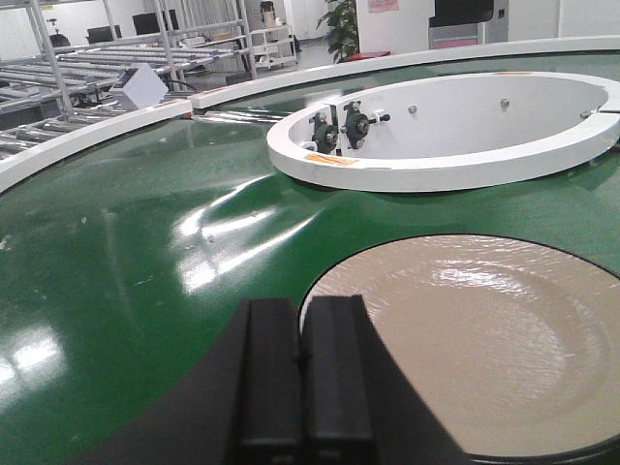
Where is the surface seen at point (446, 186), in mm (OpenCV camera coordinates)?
(175, -29, 581)

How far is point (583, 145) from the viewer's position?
594mm

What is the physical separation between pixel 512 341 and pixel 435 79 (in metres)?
0.89

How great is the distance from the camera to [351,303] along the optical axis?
11.0 cm

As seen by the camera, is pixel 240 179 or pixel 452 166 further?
pixel 240 179

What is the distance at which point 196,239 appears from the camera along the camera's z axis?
22.69 inches

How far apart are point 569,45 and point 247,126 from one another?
0.97 meters

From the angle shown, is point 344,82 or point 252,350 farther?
point 344,82

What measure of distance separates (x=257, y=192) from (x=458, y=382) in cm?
46.2

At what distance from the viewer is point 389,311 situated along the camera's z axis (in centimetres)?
33.9

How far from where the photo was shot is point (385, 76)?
4.778ft

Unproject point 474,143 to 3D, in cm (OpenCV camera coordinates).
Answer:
(39.3, -15.2, 109.7)

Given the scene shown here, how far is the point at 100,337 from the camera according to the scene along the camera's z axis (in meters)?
0.42

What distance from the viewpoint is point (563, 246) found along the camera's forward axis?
0.45 meters

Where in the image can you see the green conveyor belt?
[116, 242]

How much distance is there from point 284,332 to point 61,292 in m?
0.48

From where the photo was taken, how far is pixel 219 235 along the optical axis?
57.8cm

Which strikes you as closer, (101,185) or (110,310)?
(110,310)
